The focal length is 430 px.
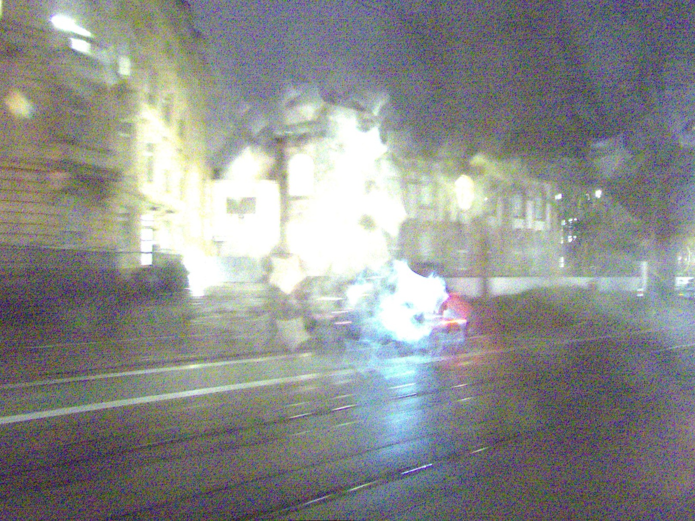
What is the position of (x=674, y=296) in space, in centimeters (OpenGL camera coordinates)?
(1414, -151, -1926)

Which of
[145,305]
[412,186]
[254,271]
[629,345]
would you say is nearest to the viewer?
[629,345]

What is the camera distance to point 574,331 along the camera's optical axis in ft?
34.4

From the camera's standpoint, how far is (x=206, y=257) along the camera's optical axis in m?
34.4

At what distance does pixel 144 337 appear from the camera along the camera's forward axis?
8.57 metres

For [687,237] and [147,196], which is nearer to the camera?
[147,196]

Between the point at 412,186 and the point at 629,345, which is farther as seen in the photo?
the point at 412,186

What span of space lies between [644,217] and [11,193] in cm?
2571

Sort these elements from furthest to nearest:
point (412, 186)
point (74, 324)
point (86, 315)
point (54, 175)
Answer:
point (412, 186)
point (54, 175)
point (86, 315)
point (74, 324)

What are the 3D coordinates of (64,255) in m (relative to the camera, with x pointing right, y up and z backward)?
(-10.81, 0.18, -15.83)

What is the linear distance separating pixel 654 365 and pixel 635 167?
1695 cm

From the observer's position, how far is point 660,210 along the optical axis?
20.0 meters

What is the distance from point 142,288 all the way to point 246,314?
26.8 ft

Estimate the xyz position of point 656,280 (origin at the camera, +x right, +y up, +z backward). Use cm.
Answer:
(1387, -86, -1996)

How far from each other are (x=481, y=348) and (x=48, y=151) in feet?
52.6

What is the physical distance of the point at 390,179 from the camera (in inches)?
979

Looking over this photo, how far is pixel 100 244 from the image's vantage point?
17056 millimetres

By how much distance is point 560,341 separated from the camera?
352 inches

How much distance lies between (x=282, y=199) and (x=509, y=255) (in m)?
16.7

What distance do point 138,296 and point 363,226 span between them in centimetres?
1188

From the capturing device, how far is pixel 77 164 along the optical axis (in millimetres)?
15130

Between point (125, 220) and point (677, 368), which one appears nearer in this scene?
point (677, 368)

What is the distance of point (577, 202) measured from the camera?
1536 inches
